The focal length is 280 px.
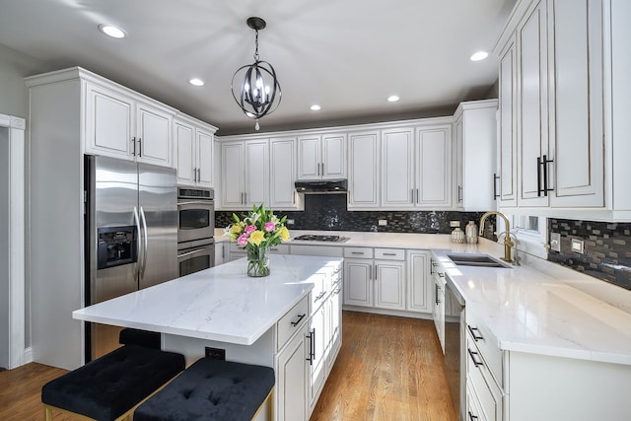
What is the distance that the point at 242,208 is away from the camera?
14.5 feet

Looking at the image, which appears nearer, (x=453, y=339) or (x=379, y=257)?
(x=453, y=339)

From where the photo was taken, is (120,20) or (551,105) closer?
(551,105)

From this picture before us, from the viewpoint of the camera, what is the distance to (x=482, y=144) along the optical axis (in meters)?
2.89

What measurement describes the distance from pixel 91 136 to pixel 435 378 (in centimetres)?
330

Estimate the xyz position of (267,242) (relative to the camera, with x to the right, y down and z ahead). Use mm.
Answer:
(-293, 194, 1739)

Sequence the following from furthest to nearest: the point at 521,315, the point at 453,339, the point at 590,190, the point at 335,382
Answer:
1. the point at 335,382
2. the point at 453,339
3. the point at 521,315
4. the point at 590,190

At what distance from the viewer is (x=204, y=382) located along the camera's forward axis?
3.70 ft

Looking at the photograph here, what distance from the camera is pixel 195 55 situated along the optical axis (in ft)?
7.91

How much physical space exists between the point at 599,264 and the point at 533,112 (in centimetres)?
81

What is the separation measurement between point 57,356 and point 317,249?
8.49 ft

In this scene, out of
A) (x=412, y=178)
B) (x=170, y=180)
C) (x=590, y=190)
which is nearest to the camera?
(x=590, y=190)

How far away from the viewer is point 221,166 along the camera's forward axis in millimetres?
4484

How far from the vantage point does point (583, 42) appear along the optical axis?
100 cm

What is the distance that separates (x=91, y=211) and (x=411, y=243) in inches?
125

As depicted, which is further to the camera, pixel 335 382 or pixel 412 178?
pixel 412 178

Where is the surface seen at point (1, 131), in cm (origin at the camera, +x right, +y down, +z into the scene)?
(-253, -64, 229)

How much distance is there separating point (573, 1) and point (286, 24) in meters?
1.58

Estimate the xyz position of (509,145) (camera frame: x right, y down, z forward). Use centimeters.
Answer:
(115, -39, 169)

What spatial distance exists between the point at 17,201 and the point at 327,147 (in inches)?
125

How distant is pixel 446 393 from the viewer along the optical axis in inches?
79.4

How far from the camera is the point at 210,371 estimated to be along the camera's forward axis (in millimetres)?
1214

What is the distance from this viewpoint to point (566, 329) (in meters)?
1.03
